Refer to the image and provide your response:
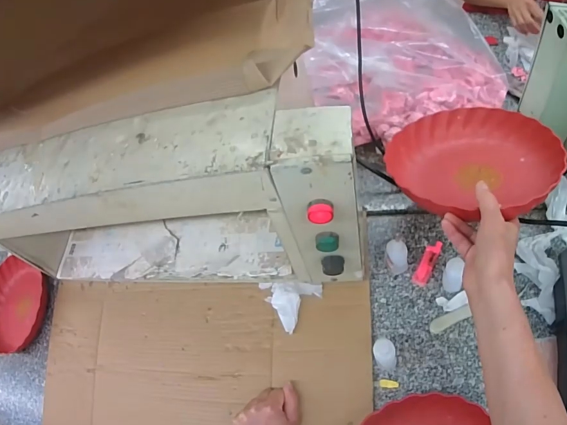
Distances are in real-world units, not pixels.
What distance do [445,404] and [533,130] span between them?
16.32 inches

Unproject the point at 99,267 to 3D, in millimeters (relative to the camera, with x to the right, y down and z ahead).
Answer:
(-375, 103, 738)

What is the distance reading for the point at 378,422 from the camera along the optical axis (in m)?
0.463

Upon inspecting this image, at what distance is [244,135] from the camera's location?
41.0 centimetres

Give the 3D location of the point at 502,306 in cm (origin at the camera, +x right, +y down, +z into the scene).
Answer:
(19.7, 8.1, 31.1)

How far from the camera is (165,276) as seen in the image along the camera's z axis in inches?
26.90

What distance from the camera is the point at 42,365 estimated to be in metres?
0.699

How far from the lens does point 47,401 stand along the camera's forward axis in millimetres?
653

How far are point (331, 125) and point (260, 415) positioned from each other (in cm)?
38.7

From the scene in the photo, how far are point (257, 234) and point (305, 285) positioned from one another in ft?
0.421

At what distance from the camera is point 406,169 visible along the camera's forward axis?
545 mm

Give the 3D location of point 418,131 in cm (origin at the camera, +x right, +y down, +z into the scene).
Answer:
(20.5, -12.9, 57.8)

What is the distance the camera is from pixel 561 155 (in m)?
0.418

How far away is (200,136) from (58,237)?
53.2cm

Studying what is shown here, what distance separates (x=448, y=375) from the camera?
1.644 ft

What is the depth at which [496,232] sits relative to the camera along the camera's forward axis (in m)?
0.348
